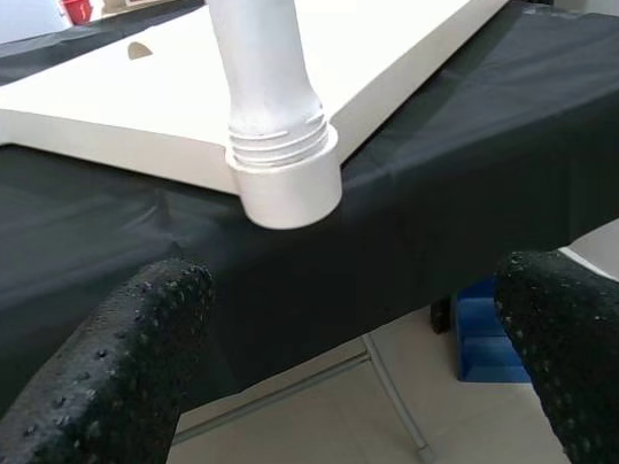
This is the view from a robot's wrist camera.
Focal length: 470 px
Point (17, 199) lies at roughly 30.1 cm from the camera.
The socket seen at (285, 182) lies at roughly 20.5 cm from the camera.
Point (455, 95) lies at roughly 30.0 cm from the camera.
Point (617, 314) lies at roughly 6.9 cm from the camera.
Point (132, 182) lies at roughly 29.3 cm from the camera.
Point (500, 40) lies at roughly 38.4 cm from the camera.
